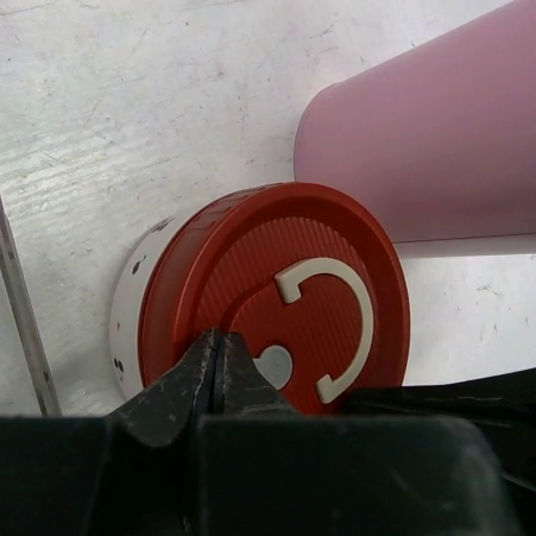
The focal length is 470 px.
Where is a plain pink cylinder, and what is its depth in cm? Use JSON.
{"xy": [478, 142], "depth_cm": 16.8}
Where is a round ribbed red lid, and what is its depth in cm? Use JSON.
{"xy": [216, 278], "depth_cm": 15.4}
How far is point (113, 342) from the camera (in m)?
0.185
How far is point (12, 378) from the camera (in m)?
0.175
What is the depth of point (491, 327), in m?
0.363
